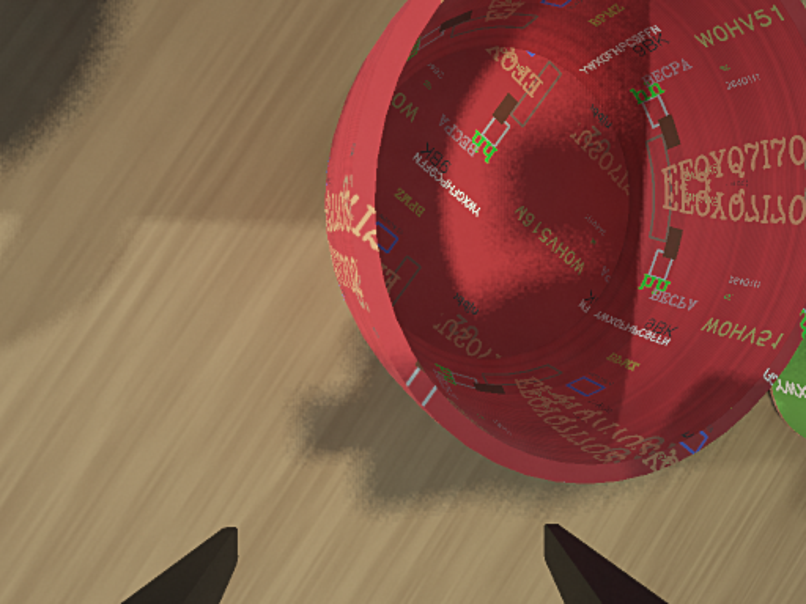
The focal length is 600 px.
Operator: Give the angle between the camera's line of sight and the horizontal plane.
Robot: around 70 degrees
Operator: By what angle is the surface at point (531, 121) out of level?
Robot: around 0 degrees
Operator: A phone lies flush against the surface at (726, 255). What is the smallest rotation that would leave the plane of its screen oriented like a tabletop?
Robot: around 83 degrees
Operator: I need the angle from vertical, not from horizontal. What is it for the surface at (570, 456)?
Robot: around 2 degrees
